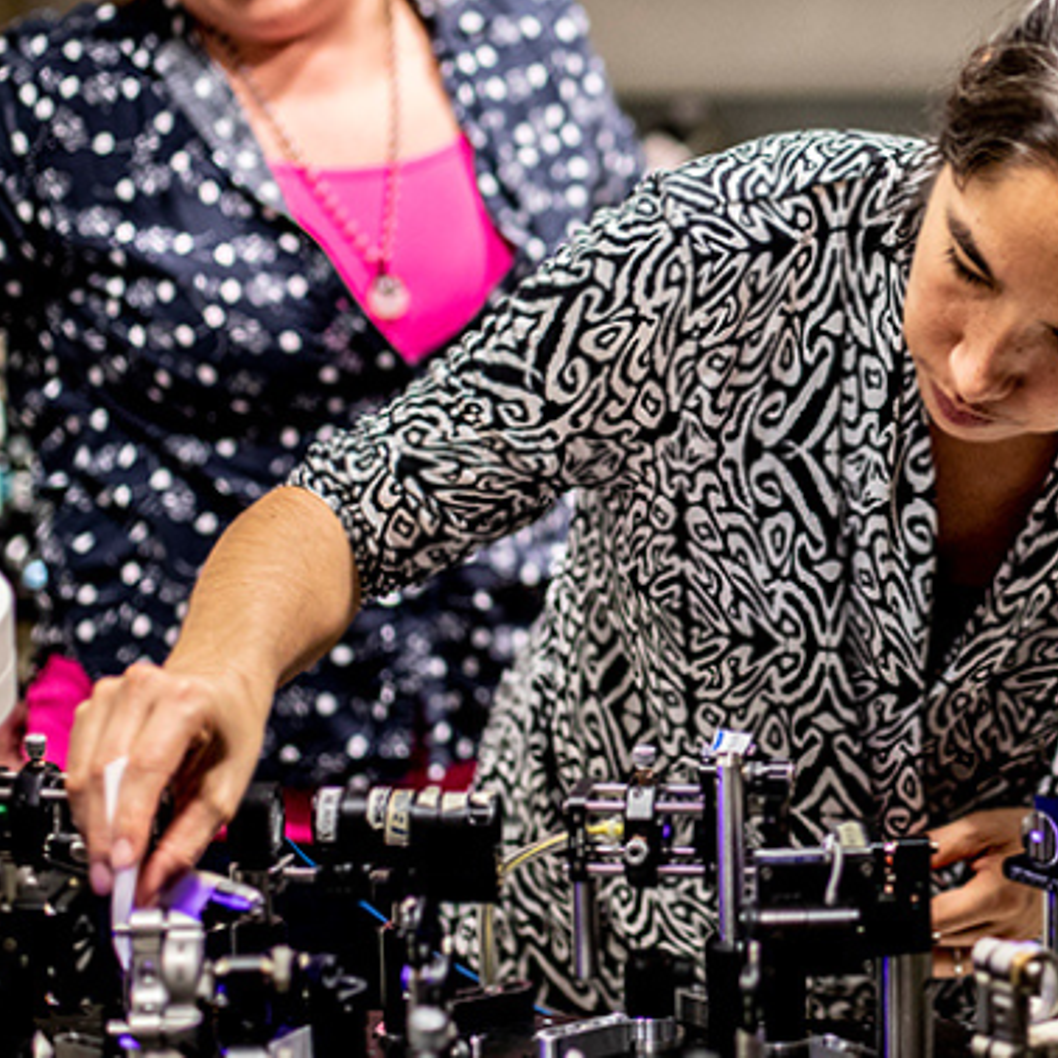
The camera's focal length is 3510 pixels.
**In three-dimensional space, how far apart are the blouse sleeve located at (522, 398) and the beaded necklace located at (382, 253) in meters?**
0.54 metres

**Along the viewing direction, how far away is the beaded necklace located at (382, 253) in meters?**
2.44 metres

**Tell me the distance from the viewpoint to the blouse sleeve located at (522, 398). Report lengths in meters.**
1.94 metres

